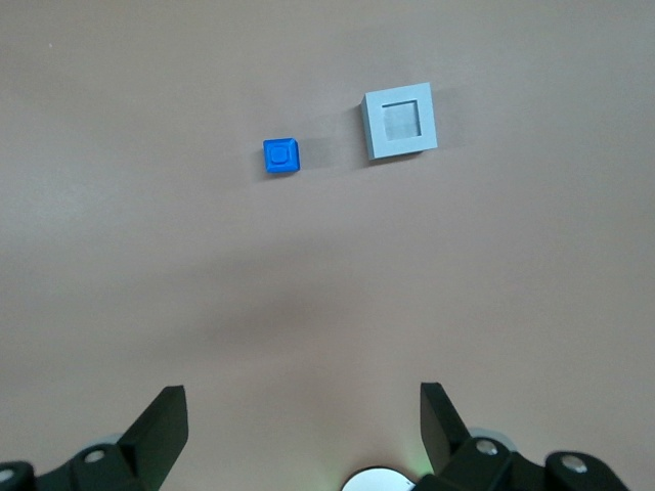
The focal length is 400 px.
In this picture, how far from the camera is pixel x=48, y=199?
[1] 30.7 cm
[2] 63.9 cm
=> 2
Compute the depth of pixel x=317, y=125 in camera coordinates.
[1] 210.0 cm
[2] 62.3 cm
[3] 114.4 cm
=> 2
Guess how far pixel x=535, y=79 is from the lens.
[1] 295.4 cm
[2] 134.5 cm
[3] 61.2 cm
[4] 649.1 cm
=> 3
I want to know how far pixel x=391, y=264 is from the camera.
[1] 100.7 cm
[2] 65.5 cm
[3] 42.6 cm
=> 2
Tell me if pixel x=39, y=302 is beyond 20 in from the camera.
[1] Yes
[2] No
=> 1
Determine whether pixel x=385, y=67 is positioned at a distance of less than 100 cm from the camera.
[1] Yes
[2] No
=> 1
